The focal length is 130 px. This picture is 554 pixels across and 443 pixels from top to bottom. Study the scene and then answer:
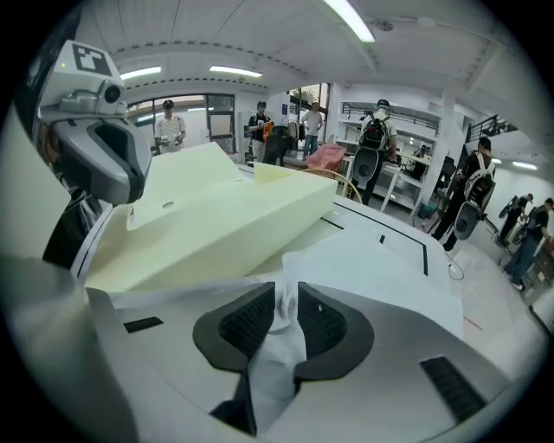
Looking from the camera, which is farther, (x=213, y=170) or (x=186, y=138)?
(x=186, y=138)

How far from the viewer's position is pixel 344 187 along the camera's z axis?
2.150 meters

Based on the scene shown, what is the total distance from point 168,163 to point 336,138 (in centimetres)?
293.8

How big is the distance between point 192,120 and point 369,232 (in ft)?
16.664

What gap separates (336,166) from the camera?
2.428 m

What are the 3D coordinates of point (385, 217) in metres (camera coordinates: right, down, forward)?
(0.205, -0.006, 0.228)

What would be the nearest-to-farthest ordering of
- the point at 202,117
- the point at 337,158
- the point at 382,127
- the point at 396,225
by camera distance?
1. the point at 396,225
2. the point at 382,127
3. the point at 337,158
4. the point at 202,117

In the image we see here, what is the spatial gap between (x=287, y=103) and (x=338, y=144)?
348.9 cm

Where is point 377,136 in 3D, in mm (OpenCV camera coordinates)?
(1088, -989, 1176)

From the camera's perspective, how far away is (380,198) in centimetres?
231.7

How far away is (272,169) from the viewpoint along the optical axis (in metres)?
0.277

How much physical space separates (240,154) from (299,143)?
3.252 metres

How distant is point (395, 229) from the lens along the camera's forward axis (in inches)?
7.69

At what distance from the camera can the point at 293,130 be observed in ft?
16.121

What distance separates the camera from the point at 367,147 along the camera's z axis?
132.2 cm

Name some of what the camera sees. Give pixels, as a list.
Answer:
- folder [216,217]

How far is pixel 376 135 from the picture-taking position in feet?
3.864

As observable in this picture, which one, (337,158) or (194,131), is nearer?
(337,158)
